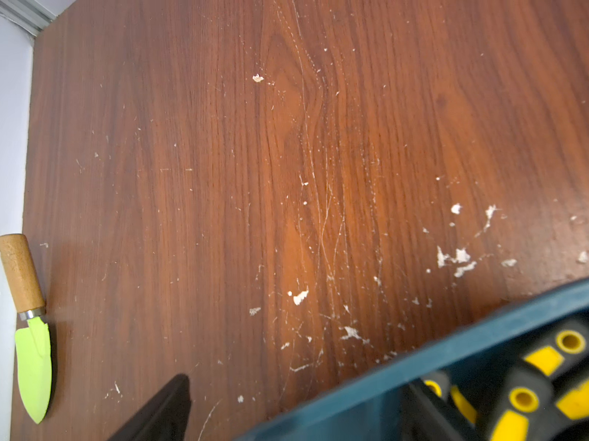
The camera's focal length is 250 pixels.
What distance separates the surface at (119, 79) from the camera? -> about 28.1 cm
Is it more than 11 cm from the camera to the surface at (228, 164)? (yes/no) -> yes
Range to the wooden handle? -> about 25.2 cm
